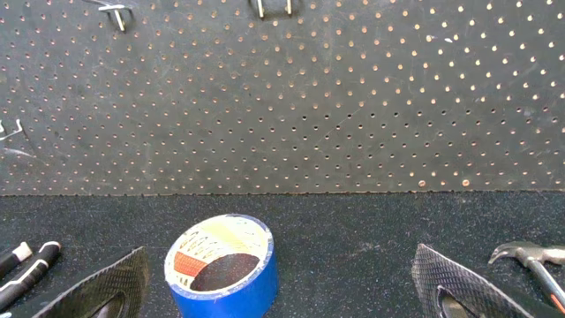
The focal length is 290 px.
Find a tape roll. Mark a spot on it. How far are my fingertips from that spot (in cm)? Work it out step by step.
Where the fingertips would meet: pixel (281, 250), depth ≈ 9.9 cm
Tape roll: pixel (221, 266), depth ≈ 28.8 cm
Ahead = object depth - fingertip depth = 28.8 - 9.9 = 18.9 cm
Right of the fingertips ≈ -6.0 cm
Down from the fingertips ≈ 7.4 cm
Straight-line distance = √(ahead² + right² + down²) = √(18.9² + (-6.0)² + 7.4²) = 21.2 cm
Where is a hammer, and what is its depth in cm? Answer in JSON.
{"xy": [532, 254], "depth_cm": 25.1}
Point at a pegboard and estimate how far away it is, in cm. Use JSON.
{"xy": [356, 95], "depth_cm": 31.2}
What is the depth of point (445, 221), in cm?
31.3
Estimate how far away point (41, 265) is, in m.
0.298
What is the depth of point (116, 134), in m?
0.369
